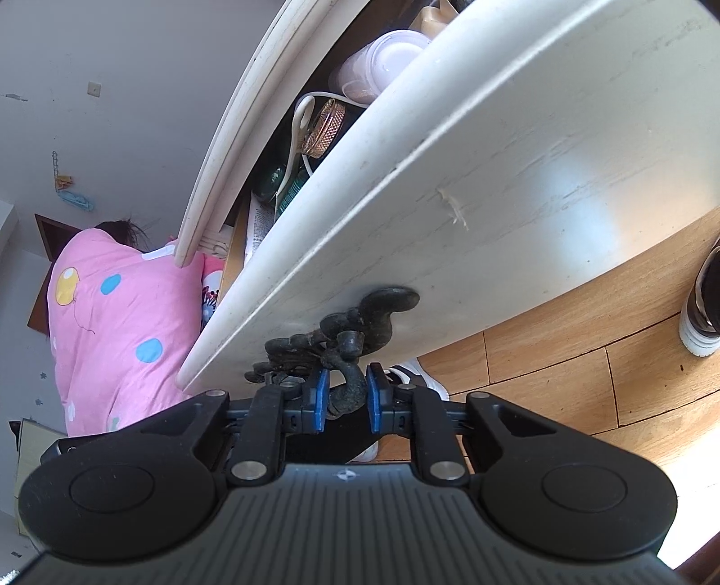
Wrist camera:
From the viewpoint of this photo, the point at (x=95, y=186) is 166 centimetres away.
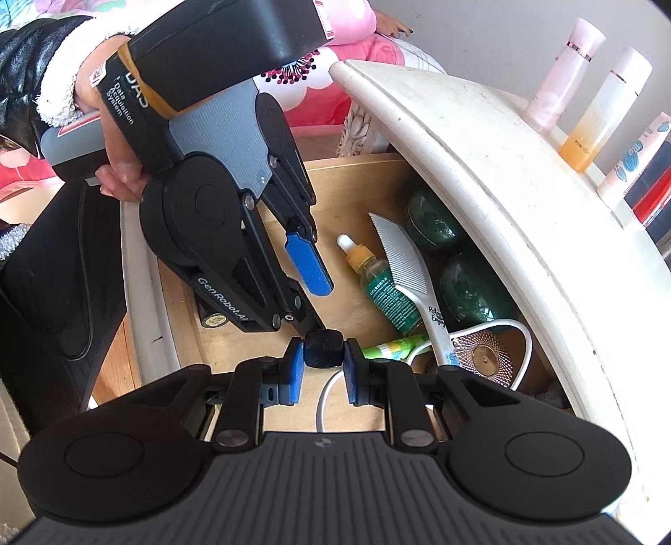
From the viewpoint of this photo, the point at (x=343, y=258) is 27 centimetres away.
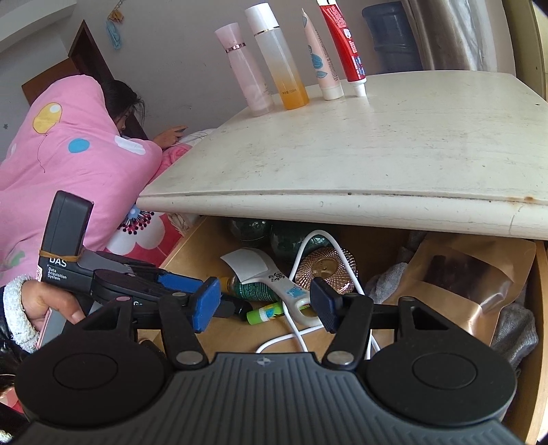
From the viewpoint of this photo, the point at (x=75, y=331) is 6 centimetres away.
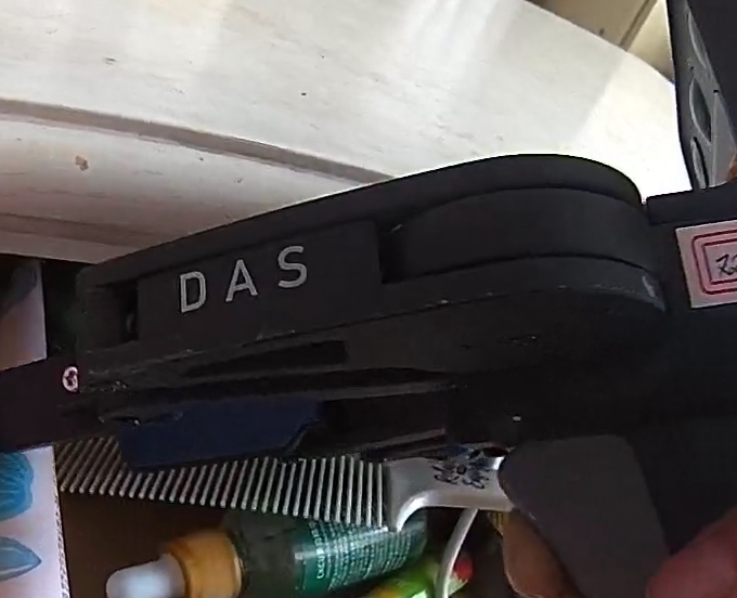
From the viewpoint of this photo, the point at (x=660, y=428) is 13 centimetres away.
